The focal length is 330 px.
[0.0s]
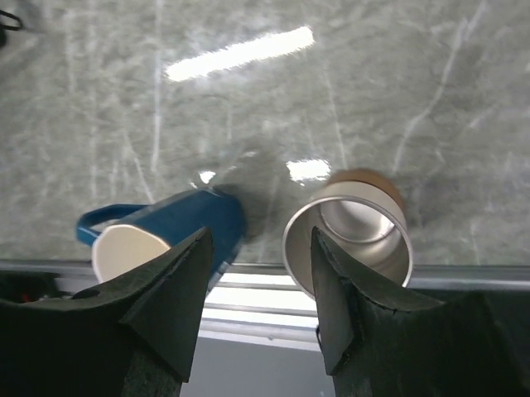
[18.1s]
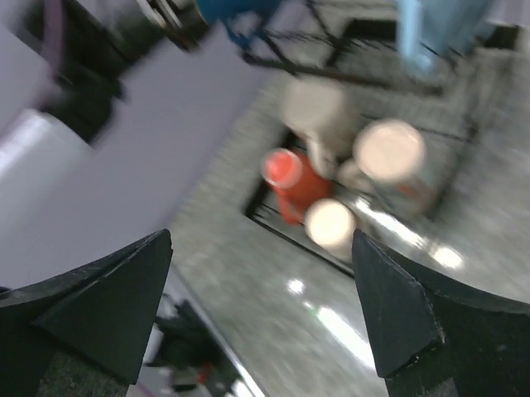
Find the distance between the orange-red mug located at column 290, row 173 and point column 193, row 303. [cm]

Roughly 35.8 cm in a straight line.

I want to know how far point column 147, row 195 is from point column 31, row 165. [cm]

Around 39.2 cm.

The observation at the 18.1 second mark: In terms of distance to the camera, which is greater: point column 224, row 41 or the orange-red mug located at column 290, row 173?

Point column 224, row 41.

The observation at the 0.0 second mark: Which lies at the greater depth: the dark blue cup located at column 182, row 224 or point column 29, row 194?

Point column 29, row 194 is the more distant one.

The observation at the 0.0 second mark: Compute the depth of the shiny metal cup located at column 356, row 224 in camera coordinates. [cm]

Roughly 27.3 cm from the viewpoint.

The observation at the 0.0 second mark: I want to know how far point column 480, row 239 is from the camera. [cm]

Its depth is about 24.3 cm.

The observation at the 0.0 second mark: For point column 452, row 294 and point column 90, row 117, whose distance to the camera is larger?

Point column 90, row 117 is deeper.

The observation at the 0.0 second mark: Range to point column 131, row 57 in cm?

29.5 cm from the camera.

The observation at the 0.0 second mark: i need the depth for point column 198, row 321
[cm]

Roughly 12.3 cm.

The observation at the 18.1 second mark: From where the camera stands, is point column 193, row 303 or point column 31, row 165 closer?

Point column 31, row 165, I think.

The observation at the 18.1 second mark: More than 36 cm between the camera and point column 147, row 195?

Yes

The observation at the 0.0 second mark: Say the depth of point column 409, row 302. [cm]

Point column 409, row 302 sits about 6.6 cm away.

